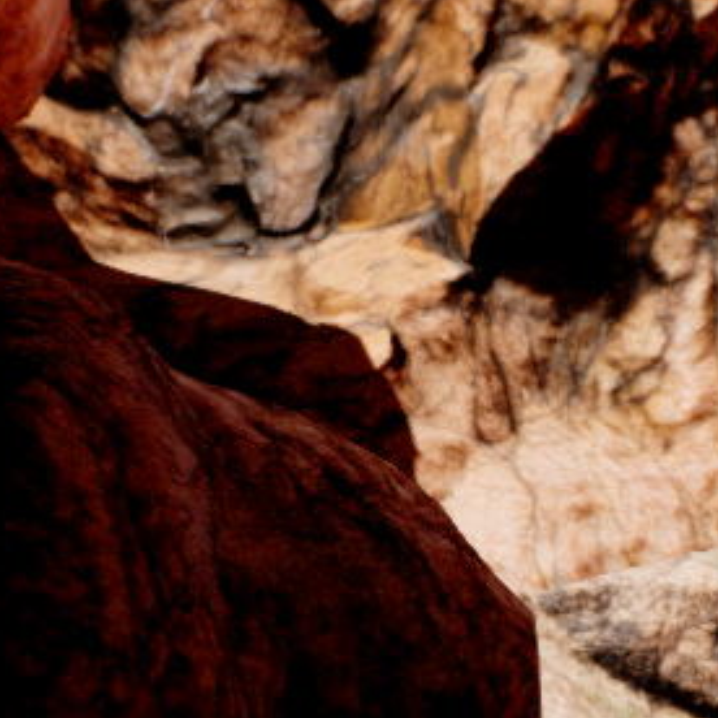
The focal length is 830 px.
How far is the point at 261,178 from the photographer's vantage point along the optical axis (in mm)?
16021

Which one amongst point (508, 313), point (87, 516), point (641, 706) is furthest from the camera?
point (508, 313)

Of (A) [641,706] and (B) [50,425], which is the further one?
(A) [641,706]

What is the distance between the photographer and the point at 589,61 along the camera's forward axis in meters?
13.7

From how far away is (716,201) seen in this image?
14.2 meters

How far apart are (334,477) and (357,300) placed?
7935mm

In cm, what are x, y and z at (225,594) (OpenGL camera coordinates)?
(-50, -88, -303)

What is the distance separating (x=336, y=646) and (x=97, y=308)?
1820mm

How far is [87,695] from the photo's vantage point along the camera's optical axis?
6.90 feet

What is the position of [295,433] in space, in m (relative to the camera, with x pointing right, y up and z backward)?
(-0.36, -0.45, -4.79)

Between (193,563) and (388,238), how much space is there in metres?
11.3

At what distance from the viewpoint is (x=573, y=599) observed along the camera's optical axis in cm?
746

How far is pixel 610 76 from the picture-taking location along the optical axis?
13.8 metres

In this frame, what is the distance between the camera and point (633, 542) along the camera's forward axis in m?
10.2

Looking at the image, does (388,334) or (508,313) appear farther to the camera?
(508,313)

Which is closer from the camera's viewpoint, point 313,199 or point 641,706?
point 641,706

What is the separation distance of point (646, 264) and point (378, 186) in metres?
4.73

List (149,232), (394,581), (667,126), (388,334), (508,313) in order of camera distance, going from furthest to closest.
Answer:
(149,232)
(667,126)
(508,313)
(388,334)
(394,581)

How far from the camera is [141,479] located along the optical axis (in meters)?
2.87

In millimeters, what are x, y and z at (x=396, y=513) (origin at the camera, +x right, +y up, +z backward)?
(182, -758, -3962)

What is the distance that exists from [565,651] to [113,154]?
11.9 m

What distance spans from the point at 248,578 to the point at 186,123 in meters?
14.4

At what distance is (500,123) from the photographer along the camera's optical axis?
45.7 ft
